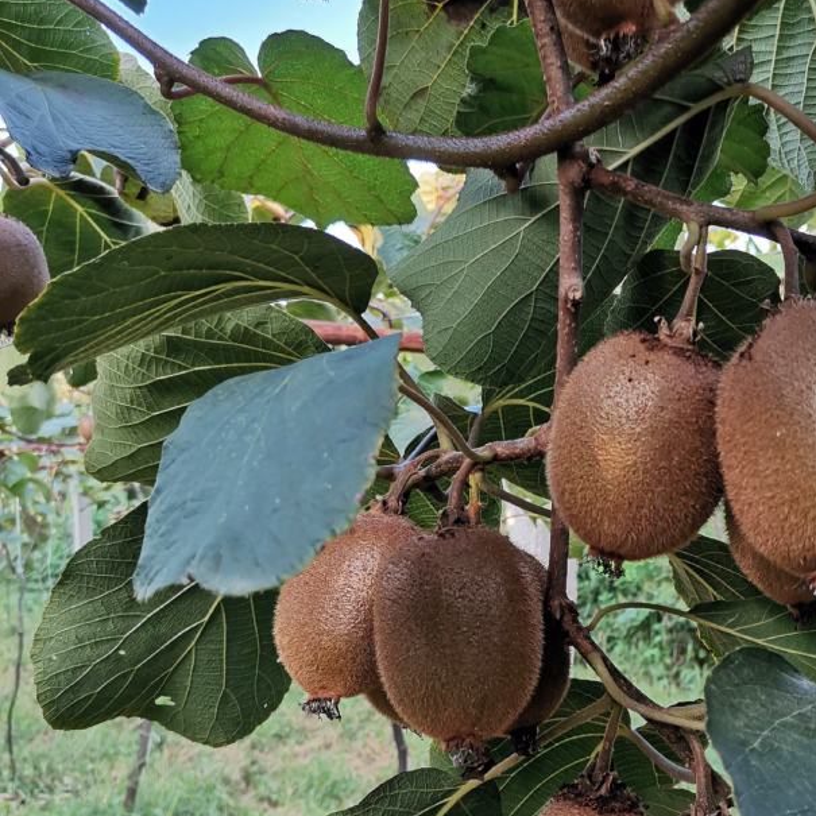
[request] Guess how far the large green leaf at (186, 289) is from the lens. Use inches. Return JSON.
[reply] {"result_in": 15.9}
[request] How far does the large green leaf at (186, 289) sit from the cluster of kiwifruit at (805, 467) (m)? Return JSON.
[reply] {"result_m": 0.177}
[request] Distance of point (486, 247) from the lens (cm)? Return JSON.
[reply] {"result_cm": 46.0}
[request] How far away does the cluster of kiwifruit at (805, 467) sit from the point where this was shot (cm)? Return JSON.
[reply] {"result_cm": 34.3}
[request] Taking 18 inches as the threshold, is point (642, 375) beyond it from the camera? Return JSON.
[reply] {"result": false}
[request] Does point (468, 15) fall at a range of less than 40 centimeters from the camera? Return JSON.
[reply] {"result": false}
